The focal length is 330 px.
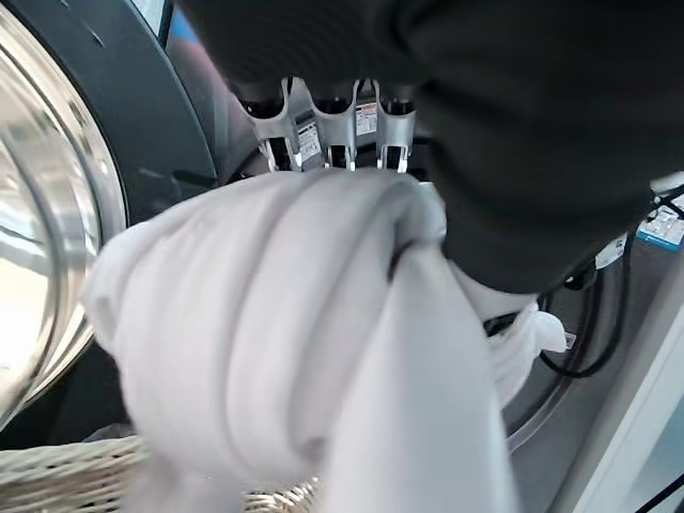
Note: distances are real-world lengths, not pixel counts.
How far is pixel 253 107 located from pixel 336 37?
2.32 inches

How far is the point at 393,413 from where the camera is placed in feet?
0.26

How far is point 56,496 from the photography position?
0.528 feet

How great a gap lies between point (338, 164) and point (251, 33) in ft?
0.30

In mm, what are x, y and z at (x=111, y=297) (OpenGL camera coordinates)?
(-76, -7, -107)

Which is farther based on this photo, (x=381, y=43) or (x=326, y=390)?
(x=326, y=390)

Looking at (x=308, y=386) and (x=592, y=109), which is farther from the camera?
(x=308, y=386)

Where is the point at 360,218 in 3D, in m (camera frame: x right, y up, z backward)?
(0.003, 0.016, -0.094)

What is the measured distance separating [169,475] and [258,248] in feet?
0.33

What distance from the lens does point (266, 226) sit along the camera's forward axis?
0.10 m

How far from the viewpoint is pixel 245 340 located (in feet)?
0.30

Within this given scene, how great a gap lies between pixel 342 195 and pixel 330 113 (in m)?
0.06

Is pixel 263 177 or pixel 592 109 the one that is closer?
pixel 592 109

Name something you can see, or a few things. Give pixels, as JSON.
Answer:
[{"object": "white cloth", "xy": [288, 343]}]

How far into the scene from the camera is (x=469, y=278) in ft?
0.30

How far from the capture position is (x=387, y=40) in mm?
60

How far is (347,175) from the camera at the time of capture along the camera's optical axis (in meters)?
0.10

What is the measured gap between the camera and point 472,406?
0.263 feet
